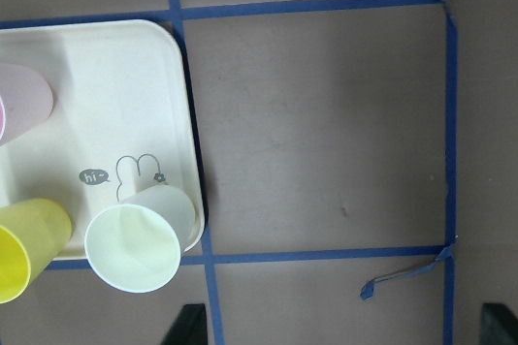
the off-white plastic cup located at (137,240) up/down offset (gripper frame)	down 0.057 m
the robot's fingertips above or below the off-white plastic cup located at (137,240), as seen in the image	below
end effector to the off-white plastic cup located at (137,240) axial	0.260 m
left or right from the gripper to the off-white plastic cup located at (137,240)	left
